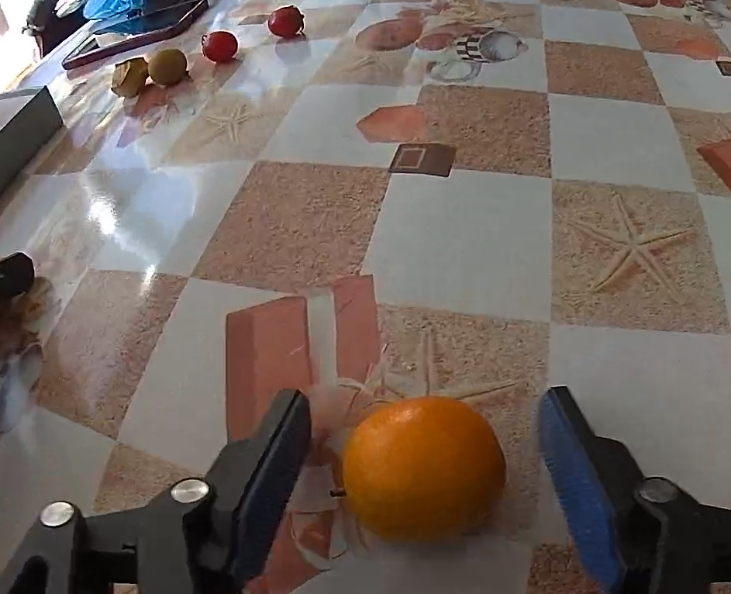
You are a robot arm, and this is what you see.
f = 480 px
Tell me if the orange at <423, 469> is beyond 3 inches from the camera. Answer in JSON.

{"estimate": true}

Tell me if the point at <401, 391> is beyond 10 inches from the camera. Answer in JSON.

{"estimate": false}

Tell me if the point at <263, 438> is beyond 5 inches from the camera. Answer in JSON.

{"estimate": false}

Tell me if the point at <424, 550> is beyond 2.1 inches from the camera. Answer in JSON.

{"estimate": true}

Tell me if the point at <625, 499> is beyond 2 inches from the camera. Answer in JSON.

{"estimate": true}

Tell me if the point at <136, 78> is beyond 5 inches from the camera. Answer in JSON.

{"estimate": true}

